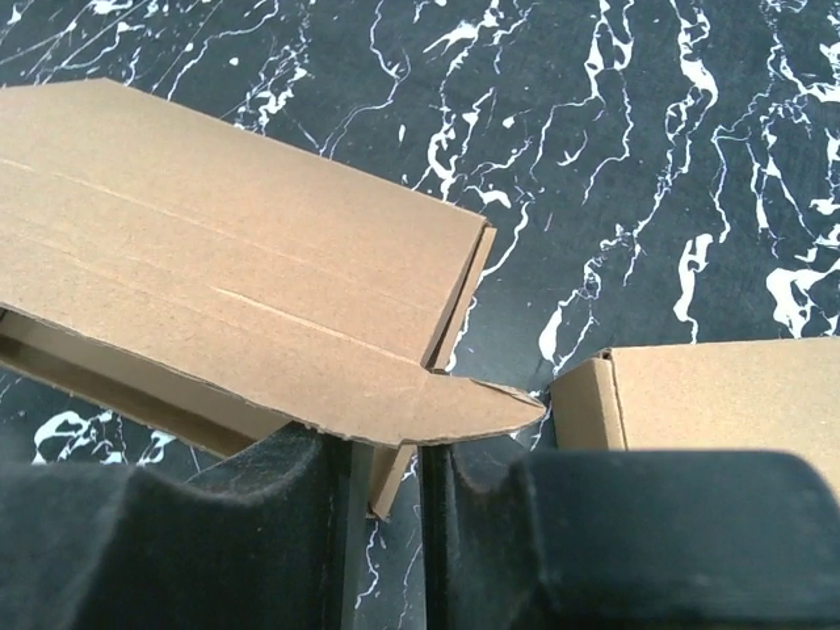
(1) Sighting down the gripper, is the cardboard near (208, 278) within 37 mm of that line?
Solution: no
